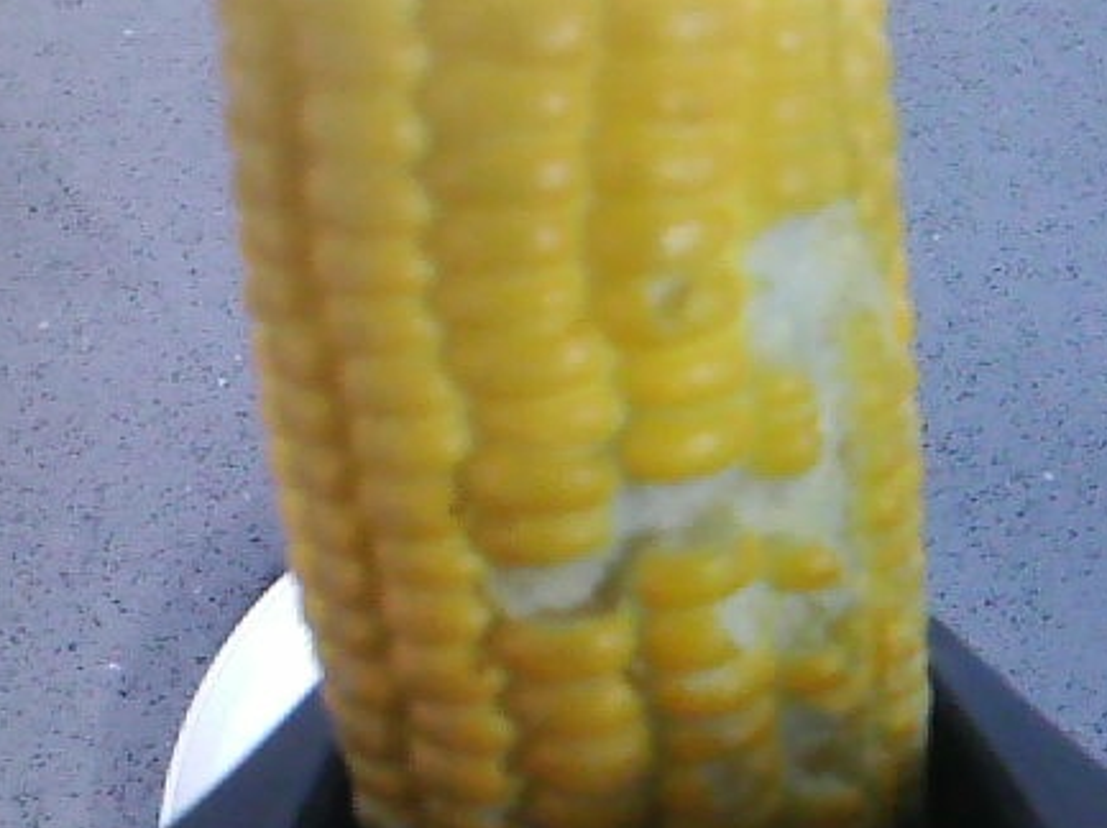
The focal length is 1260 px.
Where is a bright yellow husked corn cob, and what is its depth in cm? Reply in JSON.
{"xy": [596, 471], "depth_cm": 7.8}
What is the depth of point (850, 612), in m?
0.086
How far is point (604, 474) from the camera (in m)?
0.078
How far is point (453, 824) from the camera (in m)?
0.087
